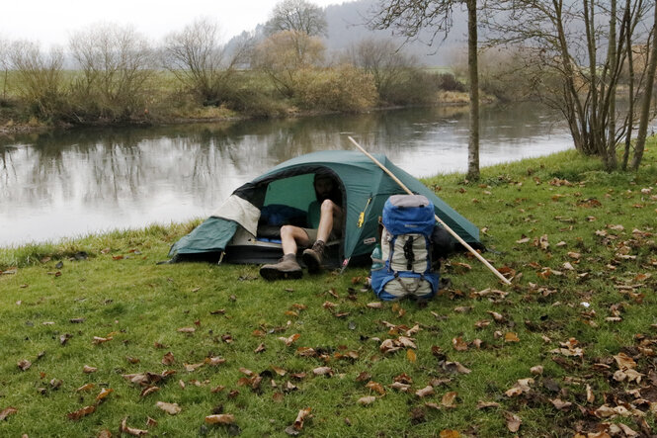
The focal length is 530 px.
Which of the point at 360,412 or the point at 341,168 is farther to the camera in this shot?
the point at 341,168

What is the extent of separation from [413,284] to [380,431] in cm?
186

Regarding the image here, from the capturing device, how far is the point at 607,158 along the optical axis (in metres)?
9.88

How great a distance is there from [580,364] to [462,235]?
264cm

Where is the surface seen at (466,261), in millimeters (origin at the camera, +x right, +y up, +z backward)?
(1497, -460, -5738)

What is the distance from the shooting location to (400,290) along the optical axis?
477 centimetres

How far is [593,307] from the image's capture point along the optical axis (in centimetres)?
433

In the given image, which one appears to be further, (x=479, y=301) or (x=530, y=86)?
(x=530, y=86)

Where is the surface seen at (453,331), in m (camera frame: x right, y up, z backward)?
(0.98, -0.88, -4.13)

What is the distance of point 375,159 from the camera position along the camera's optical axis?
6.36 meters

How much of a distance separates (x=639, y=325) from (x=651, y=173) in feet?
21.1

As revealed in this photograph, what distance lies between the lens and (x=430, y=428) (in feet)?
9.98

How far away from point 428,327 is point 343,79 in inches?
1371

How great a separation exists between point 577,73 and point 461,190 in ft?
10.6

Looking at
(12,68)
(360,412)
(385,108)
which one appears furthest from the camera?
(385,108)

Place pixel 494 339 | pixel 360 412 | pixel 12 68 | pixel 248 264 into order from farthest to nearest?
1. pixel 12 68
2. pixel 248 264
3. pixel 494 339
4. pixel 360 412

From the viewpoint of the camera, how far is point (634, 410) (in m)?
2.99

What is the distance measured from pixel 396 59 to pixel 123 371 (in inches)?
1648

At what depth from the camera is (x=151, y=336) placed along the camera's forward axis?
4.31 metres

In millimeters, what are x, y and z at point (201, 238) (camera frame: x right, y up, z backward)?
(-1492, -231, -6207)

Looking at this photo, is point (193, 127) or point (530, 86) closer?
point (530, 86)

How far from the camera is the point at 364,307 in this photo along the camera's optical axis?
468cm

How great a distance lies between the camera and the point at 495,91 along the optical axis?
43.8 metres
